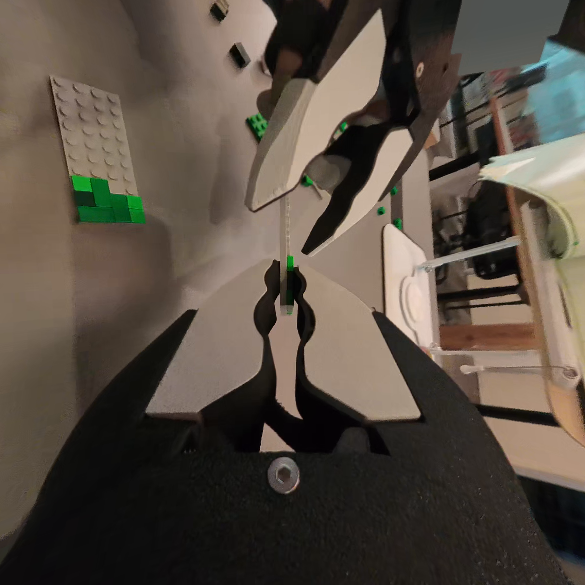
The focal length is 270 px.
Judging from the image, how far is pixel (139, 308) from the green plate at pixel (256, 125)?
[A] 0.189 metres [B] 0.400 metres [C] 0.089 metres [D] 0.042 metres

A

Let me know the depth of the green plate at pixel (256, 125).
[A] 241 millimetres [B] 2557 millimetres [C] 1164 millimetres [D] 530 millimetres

A

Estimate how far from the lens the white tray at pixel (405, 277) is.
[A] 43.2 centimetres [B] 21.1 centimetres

A

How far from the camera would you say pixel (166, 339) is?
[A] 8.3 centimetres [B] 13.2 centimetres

A

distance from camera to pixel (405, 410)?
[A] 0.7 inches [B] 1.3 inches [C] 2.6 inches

C

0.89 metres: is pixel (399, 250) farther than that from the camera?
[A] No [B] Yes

A

